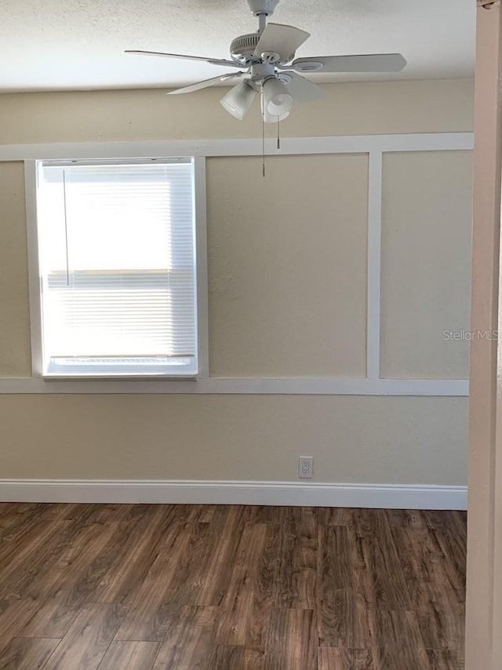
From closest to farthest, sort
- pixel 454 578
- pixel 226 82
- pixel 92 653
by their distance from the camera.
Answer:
pixel 92 653
pixel 454 578
pixel 226 82

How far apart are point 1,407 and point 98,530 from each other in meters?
1.07

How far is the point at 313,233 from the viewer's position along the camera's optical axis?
11.3 feet

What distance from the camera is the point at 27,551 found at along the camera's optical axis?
304 cm

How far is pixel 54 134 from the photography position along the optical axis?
3529 millimetres

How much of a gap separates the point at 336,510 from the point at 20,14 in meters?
3.07

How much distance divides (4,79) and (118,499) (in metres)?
2.60

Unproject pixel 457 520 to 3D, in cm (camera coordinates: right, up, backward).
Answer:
(121, -109, -336)

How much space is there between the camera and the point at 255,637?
2.27 metres

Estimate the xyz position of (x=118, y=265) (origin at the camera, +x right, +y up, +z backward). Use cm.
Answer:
(-84, 44, -360)

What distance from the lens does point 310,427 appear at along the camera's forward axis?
3.57 metres

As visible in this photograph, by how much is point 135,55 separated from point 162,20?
1.51 feet

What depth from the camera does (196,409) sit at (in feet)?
11.8

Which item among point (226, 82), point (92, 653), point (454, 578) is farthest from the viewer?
point (226, 82)

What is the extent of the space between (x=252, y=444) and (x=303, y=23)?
2340mm

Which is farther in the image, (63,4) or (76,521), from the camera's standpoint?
(76,521)

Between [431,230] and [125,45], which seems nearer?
[125,45]

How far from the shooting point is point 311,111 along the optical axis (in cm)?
341

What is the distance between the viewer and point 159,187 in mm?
3539

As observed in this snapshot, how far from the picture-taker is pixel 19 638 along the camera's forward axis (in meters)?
2.27

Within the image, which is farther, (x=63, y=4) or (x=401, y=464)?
(x=401, y=464)

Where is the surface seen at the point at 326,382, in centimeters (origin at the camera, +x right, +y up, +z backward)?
(47, -29, -352)

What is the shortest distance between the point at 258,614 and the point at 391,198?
237 cm
